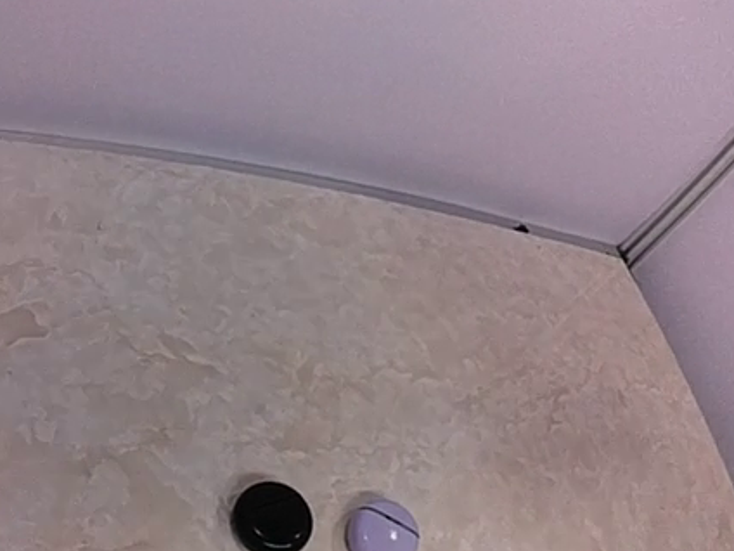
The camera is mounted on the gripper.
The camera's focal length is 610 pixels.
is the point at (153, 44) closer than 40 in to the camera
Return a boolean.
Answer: true
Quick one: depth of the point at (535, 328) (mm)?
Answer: 631 mm
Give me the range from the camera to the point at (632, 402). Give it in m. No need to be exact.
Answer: 0.64 m
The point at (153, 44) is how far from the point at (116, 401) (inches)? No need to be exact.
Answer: 12 in
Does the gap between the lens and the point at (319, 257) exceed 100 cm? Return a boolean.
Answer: false
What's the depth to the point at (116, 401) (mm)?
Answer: 360 mm
